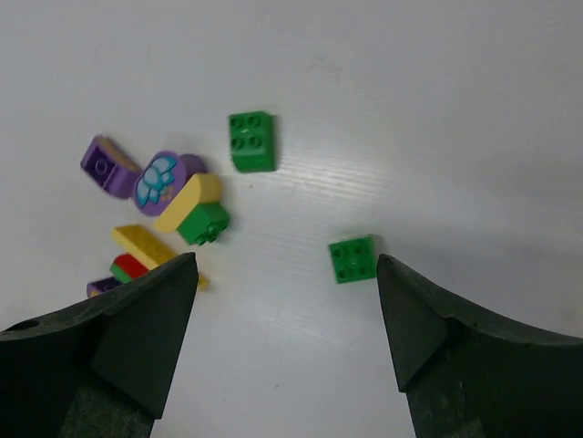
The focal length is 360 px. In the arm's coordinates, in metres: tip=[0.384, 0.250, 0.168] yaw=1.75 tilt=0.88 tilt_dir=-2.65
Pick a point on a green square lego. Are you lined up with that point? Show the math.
Green square lego: pixel (251, 128)
Spot straight below the gripper: (357, 232)
Offset right in the picture: about -0.081 m
Offset up in the picture: about 0.083 m
Picture right, in the arm's axes = (cos(yaw), sin(yaw)) = (cos(1.75), sin(1.75)) = (-0.178, 0.984)
Picture up, in the arm's axes = (-sin(yaw), cos(yaw)) = (-0.984, -0.178)
Move = offset right * picture right + offset up * picture up = -0.081 * (-0.178, 0.984) + 0.083 * (-0.984, -0.178) = (-0.067, -0.094) m
Goal = tip + move = (0.384, 0.250) + (-0.067, -0.094) = (0.317, 0.156) m
Length of the move = sqrt((-0.067)^2 + (-0.094)^2) = 0.115 m
Lined up (within 0.02 m)? 0.115 >= 0.02, so no
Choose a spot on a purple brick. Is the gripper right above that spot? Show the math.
Purple brick: pixel (114, 172)
Spot straight below the gripper: (357, 232)
Offset right in the picture: about -0.220 m
Offset up in the picture: about 0.050 m
Picture right, in the arm's axes = (cos(yaw), sin(yaw)) = (cos(1.75), sin(1.75)) = (-0.178, 0.984)
Picture up, in the arm's axes = (-sin(yaw), cos(yaw)) = (-0.984, -0.178)
Move = offset right * picture right + offset up * picture up = -0.220 * (-0.178, 0.984) + 0.050 * (-0.984, -0.178) = (-0.010, -0.225) m
Goal = tip + move = (0.384, 0.250) + (-0.010, -0.225) = (0.374, 0.025) m
Length of the move = sqrt((-0.010)^2 + (-0.225)^2) = 0.225 m
Lined up (within 0.02 m)? 0.225 >= 0.02, so no
